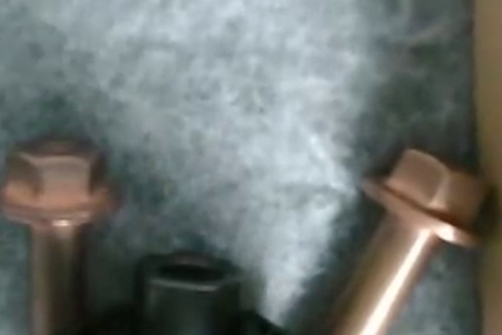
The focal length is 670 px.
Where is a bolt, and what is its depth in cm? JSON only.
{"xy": [54, 188], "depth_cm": 9.9}
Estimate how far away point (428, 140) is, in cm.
10.6
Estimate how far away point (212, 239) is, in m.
0.11
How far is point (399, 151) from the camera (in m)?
0.11
